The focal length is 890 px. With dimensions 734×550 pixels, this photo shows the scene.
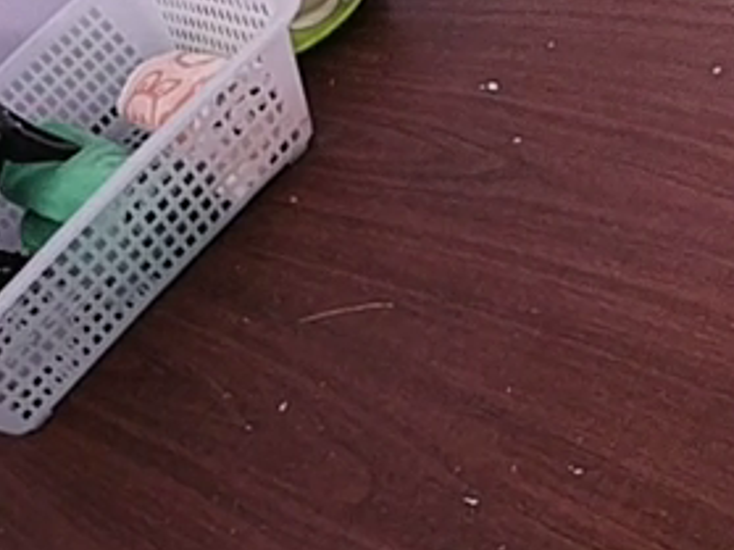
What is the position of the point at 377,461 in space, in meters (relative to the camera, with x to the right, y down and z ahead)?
(0.005, 0.086, 0.410)

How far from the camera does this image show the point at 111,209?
0.475 metres

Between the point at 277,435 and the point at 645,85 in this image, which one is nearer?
the point at 277,435

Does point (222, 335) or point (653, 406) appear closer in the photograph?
point (653, 406)

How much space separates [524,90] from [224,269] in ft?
0.699

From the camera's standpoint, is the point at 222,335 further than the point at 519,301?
Yes

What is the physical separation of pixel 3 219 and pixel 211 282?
0.182 metres

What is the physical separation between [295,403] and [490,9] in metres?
0.315

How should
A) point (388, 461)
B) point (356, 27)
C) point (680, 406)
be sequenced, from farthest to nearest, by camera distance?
1. point (356, 27)
2. point (388, 461)
3. point (680, 406)

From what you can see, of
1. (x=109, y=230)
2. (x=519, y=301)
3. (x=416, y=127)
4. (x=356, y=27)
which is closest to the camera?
(x=519, y=301)

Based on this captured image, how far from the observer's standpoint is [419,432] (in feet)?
1.348

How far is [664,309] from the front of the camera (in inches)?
15.59

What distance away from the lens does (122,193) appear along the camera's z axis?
18.76 inches

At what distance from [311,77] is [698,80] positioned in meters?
0.278

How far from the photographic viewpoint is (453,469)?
15.36 inches

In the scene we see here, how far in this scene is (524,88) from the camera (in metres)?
0.531

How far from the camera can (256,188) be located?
0.567m

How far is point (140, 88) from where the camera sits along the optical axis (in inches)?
23.80

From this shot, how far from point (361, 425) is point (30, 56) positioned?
42.4cm

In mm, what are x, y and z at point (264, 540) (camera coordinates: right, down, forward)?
(-48, 125, 407)

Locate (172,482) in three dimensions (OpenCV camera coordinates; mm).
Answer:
(-103, 110, 455)

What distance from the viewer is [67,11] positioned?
662mm

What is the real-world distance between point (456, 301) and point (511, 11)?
0.789ft
